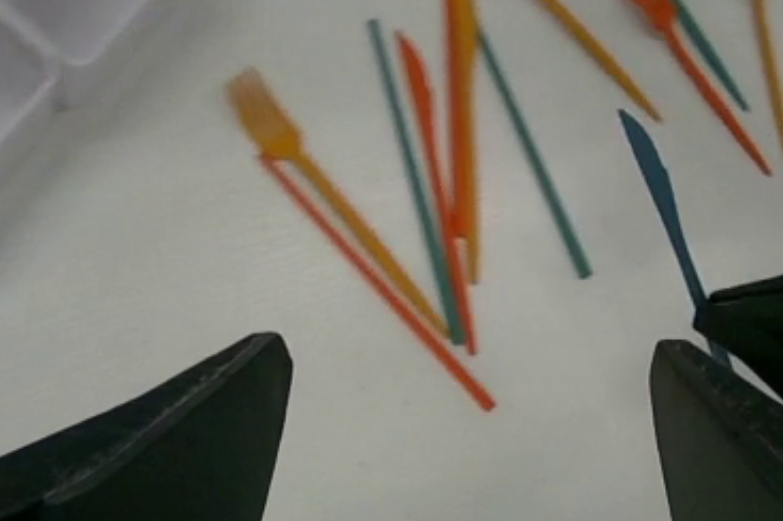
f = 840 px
Question: Taking the orange fork at pixel <267, 120> as the fixed target, in which direction, right or left, must the white tray at pixel <50, 77> travel within the frame?
A. left B. right
Answer: B

Question: The red stick at pixel <372, 276> is where the white tray at pixel <50, 77> has to end up. Which way does it move, left or right?
A. right B. left
Answer: A

Question: With the orange fork at pixel <267, 120> as the fixed target, is the red stick at pixel <372, 276> moved down or up in the image?
A. down B. up
Answer: B

